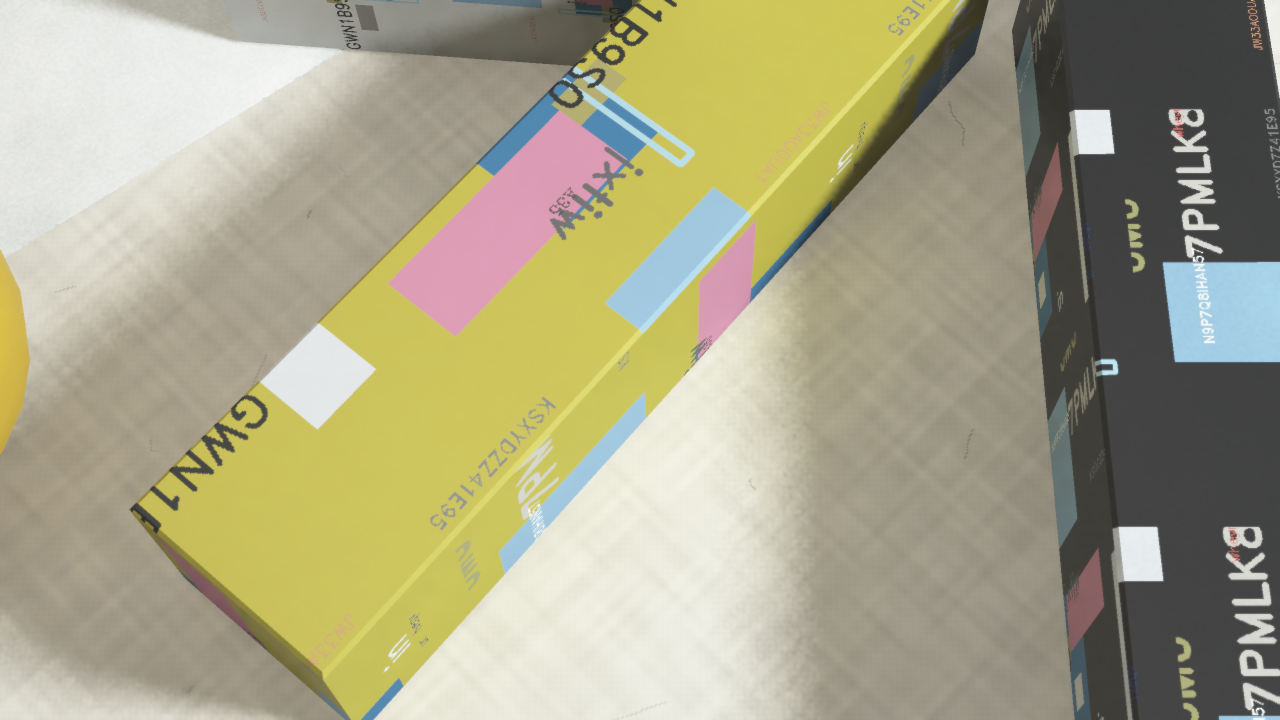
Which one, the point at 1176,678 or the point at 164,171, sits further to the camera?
the point at 164,171

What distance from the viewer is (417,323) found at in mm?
318

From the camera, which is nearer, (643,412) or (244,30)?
(643,412)

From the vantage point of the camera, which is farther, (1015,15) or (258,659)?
(1015,15)

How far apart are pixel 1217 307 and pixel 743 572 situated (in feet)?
0.315

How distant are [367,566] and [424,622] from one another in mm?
22

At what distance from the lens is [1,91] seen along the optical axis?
385 mm

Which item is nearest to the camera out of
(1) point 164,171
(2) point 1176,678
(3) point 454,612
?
(2) point 1176,678

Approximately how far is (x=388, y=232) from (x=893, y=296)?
0.101 metres

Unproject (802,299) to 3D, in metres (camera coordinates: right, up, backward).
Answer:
(0.032, 0.012, -0.362)

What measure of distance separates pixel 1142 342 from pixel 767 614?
0.272 feet

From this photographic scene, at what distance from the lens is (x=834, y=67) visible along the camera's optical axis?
33.7cm

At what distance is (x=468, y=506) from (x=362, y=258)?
82mm

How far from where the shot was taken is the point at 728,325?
358 millimetres

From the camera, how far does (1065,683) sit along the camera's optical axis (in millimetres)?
329

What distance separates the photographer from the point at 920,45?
0.346 m

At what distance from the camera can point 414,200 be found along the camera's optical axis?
37.3cm

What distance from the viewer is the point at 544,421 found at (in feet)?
1.016

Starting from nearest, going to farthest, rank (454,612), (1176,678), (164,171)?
(1176,678)
(454,612)
(164,171)

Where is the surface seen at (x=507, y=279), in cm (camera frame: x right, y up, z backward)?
(-2.3, 1.4, -32.1)

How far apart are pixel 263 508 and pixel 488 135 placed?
10.7cm

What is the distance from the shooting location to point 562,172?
33.0 cm

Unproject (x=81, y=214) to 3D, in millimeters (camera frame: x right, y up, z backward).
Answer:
(-113, 29, -373)
